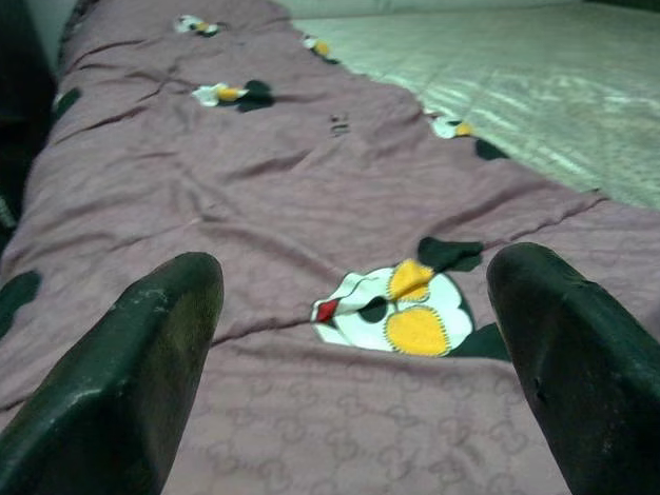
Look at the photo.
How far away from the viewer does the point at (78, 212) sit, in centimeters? 38 cm
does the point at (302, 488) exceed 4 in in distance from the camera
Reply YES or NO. YES
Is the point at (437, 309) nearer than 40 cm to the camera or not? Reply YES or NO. YES
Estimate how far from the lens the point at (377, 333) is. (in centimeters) 26 cm
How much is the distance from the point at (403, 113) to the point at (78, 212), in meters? 0.39 m
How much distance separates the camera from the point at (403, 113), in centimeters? 56 cm
